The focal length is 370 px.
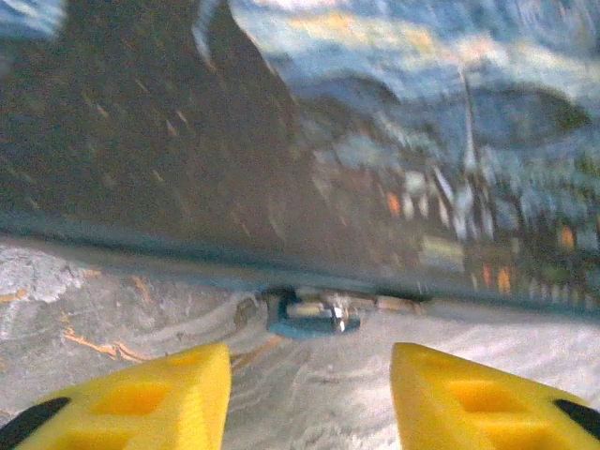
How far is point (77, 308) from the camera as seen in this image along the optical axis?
0.380ft

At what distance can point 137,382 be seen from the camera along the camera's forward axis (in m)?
0.07

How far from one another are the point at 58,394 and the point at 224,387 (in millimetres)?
35

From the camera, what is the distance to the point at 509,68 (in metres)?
0.08

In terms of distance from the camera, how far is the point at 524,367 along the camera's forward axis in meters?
0.14

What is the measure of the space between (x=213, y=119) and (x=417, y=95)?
3.8 cm

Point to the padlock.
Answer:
(309, 314)

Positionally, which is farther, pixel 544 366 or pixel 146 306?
pixel 544 366

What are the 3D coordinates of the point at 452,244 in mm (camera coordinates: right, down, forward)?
(25, 3, 62)

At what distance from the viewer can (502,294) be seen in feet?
0.21

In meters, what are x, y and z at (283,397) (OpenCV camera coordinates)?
(-0.007, 0.057, 0.122)

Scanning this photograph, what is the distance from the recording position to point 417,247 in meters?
0.06

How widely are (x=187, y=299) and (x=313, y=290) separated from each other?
0.07 meters

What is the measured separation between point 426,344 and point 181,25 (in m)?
0.13

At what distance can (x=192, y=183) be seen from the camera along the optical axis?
0.06 metres

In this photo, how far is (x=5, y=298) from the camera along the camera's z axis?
0.369 feet

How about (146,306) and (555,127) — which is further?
(146,306)

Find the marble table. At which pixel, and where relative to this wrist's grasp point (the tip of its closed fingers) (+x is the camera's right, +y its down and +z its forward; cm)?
[112, 309], offset (-6.3, -0.8, 2.5)

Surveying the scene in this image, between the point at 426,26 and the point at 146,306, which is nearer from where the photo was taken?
the point at 426,26
